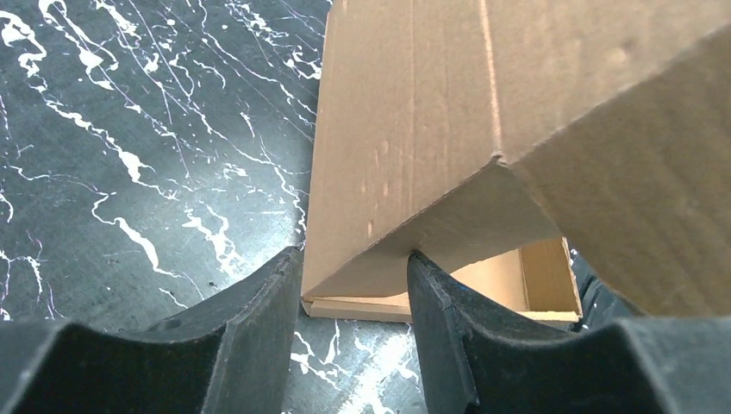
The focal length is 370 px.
Depth to point (591,26), please. (in cm) Roughly is fine. Format: JSON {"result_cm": 7}
what is distance of point (464,204) to the camera
(in cm) Roughly is fine. Format: JSON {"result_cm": 11}
How far is point (52,203) from me, looking through this camera (cm)? Roughly is fine. Format: JSON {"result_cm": 27}
